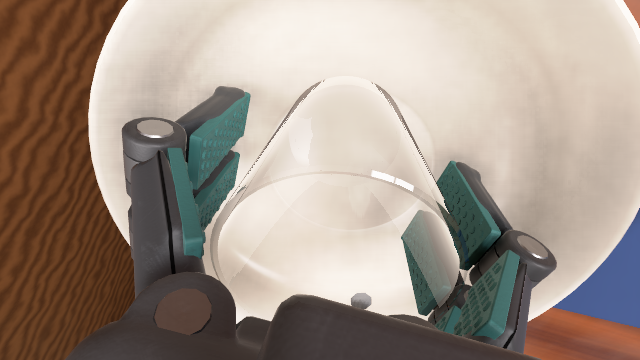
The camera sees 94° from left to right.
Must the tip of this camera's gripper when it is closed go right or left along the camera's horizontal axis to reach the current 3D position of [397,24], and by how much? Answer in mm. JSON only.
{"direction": "right", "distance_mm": 24}

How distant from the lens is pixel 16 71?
0.472 metres

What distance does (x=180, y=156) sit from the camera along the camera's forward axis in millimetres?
78

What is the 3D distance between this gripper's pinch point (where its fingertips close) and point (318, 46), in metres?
0.059

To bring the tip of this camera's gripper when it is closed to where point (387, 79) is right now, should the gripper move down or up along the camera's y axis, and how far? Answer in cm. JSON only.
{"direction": "up", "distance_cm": 4.7}

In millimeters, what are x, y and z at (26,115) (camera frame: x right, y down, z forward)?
(-500, -110, 511)

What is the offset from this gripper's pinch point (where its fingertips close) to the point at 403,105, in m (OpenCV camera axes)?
(0.033, -0.037, 0.007)

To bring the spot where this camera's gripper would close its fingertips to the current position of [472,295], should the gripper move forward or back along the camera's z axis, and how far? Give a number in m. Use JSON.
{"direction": "back", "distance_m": 0.046}

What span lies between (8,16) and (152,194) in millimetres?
603

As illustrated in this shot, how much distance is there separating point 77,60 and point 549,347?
82.3cm

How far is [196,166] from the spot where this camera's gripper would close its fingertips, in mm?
62

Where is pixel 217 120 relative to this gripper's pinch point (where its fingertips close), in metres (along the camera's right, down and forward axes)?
(-0.040, -0.021, -0.037)

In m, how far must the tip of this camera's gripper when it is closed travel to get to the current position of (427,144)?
0.055

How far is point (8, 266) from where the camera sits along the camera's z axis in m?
0.571

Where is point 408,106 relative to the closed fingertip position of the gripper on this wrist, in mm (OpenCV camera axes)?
(36, -37, 7)

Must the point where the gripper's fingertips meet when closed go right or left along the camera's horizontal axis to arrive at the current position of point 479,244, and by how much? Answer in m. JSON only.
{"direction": "right", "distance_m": 0.047}

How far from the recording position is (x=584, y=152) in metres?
0.114

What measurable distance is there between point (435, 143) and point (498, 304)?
0.313ft

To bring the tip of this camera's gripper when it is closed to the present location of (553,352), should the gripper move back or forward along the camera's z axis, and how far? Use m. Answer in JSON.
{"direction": "forward", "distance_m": 0.114}

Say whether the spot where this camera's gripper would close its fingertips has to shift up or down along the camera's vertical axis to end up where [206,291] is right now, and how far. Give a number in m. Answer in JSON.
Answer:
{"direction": "down", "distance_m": 0.017}
